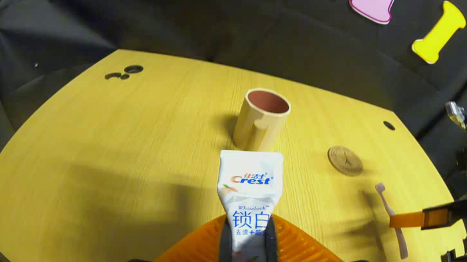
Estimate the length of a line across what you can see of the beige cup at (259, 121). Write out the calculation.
Real span: about 7.5 cm
Endpoints: (239, 114), (282, 129)
Apparent span = sqrt((282 - 239)^2 + (129 - 114)^2) = 46 px
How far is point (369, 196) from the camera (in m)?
0.351
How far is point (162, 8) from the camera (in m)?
0.409
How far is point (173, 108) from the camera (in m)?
0.394
